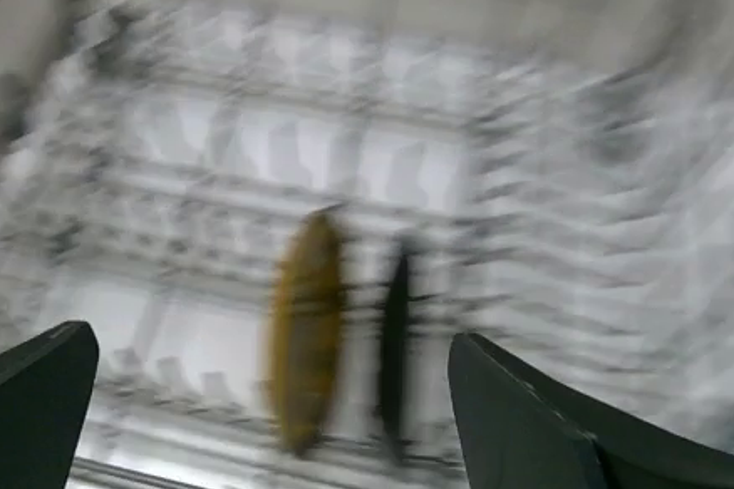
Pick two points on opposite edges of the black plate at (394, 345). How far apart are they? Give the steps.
Actual size ≈ 16.4 cm
Opposite edges: (390, 457), (400, 241)
Apparent size = sqrt((400 - 390)^2 + (457 - 241)^2) = 216 px
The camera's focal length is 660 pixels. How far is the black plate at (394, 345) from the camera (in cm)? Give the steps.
Depth = focal length * actual size / apparent size = 660 * 16.4 / 216 = 50.1 cm
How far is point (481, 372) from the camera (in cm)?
12.4
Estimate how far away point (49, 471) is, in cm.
12.6
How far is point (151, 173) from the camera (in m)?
0.55
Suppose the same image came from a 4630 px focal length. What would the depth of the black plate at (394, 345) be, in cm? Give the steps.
Depth = focal length * actual size / apparent size = 4630 * 16.4 / 216 = 351.5 cm
